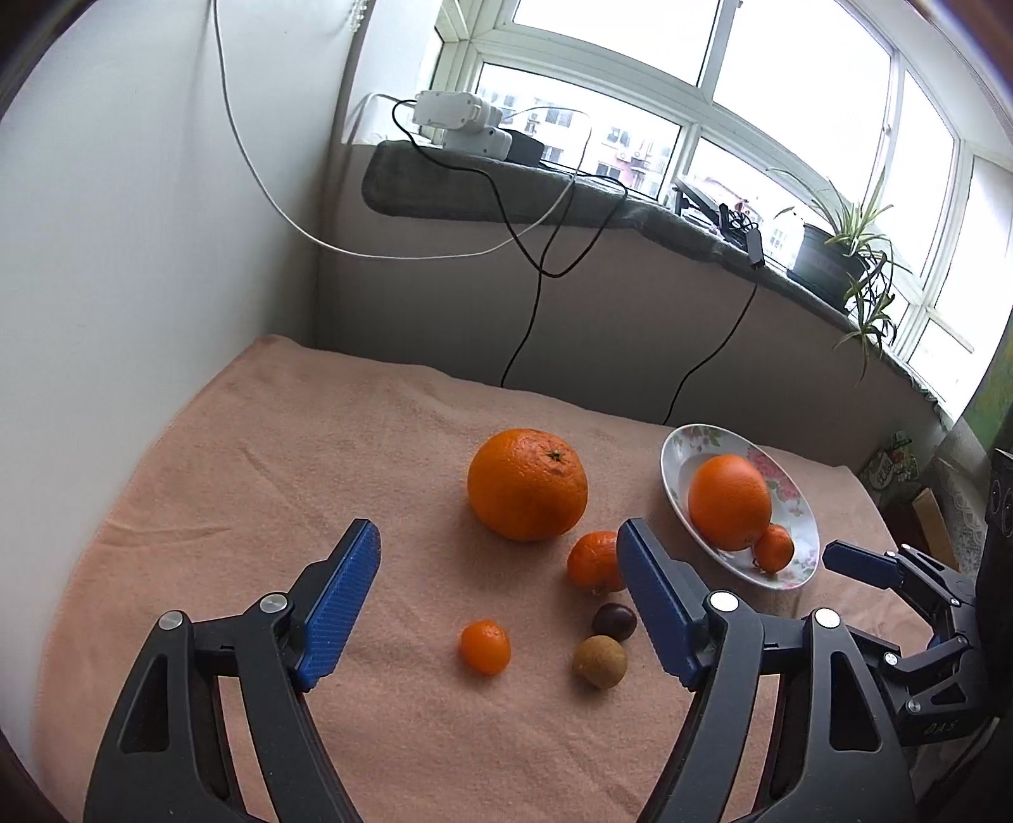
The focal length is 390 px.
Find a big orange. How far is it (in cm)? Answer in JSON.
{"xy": [525, 478], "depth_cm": 20.9}
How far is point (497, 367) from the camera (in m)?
0.487
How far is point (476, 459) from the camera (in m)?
0.229
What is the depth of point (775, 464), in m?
0.314
